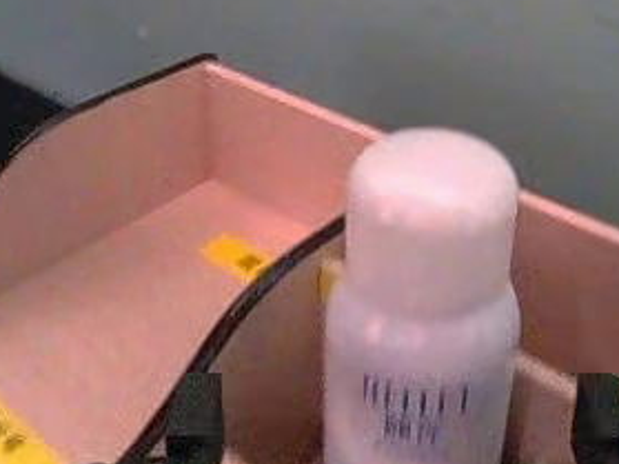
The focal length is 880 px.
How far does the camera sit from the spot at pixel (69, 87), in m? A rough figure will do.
0.61 meters, roughly.
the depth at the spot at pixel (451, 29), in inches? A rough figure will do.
Depth: 15 inches.
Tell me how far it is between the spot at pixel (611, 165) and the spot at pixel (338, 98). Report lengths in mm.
145 millimeters
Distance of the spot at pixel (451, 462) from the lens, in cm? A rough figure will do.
20 centimeters.
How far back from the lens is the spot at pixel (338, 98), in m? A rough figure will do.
I'd say 0.44 meters.
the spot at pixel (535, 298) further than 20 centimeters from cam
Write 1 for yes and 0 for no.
1
